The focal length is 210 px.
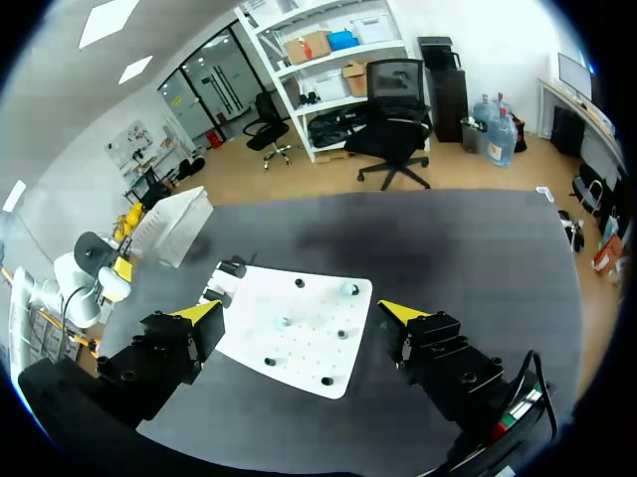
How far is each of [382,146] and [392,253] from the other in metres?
1.062

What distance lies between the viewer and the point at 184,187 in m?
3.341

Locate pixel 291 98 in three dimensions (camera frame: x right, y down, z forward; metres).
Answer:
(-0.149, -1.275, 1.732)

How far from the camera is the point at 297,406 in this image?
0.617 feet

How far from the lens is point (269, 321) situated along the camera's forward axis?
10.97 inches

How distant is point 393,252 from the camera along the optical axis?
0.926ft

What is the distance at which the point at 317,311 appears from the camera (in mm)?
264

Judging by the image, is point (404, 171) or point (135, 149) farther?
point (135, 149)

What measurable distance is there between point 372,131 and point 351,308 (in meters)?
1.382

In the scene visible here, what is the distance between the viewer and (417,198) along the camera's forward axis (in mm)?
329

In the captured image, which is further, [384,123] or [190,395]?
[384,123]

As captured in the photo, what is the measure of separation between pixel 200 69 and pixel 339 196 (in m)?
4.587

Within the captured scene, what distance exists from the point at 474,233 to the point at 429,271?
0.102m

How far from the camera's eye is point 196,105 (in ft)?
11.570

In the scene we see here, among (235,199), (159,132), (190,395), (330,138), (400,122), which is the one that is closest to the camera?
(190,395)

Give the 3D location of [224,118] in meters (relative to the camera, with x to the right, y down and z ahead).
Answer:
(-1.743, -2.400, 3.773)

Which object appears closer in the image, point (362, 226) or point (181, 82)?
point (362, 226)

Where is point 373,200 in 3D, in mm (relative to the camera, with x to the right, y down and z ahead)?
(122, -57, 367)

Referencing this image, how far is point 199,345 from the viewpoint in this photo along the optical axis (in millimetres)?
72

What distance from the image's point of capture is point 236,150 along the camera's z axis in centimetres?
340.3

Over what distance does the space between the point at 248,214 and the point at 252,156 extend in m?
2.660

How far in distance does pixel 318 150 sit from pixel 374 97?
0.812 m

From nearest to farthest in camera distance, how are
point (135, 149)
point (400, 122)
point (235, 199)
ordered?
1. point (400, 122)
2. point (235, 199)
3. point (135, 149)
